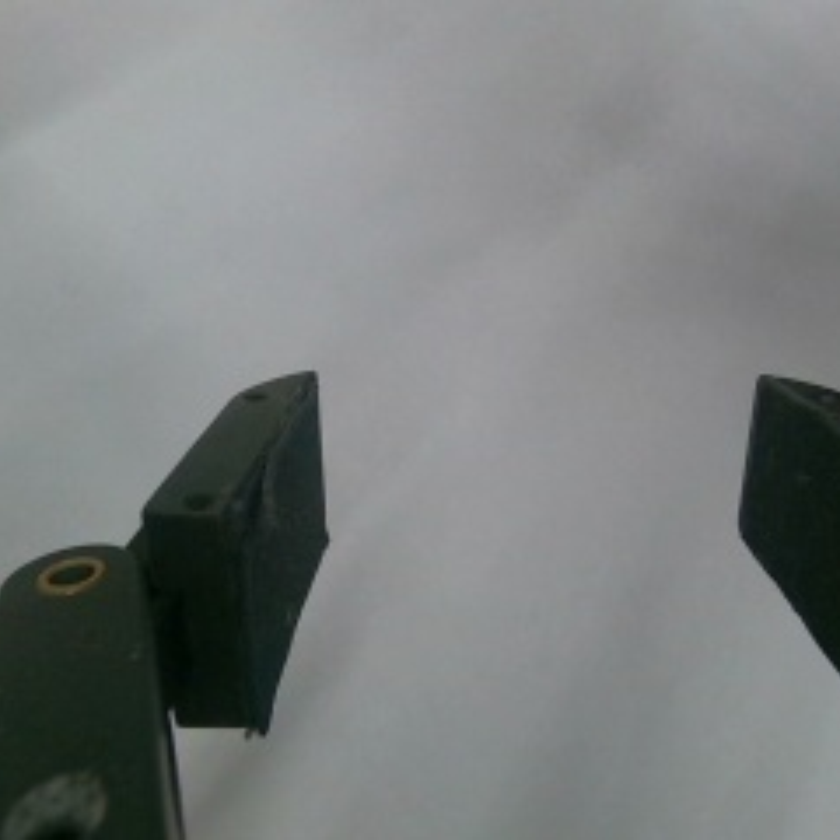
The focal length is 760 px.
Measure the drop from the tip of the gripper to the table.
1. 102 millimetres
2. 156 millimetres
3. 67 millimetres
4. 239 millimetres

3

